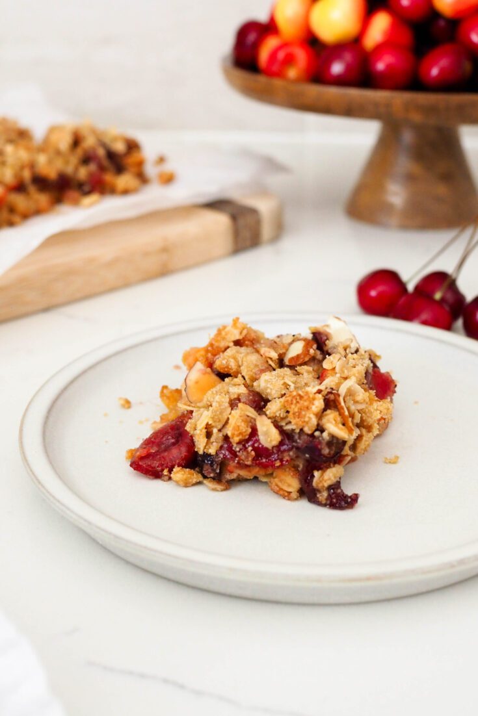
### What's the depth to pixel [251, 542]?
418 millimetres.

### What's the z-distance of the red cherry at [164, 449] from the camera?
453 millimetres.

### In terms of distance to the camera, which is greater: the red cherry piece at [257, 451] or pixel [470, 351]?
Pixel [470, 351].

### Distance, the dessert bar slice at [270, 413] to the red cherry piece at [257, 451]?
13 millimetres.

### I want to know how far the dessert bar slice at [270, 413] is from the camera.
442 millimetres.

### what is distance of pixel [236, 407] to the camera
450 millimetres.

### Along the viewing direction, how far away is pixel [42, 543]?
444 millimetres.

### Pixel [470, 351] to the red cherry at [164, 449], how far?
135 millimetres.

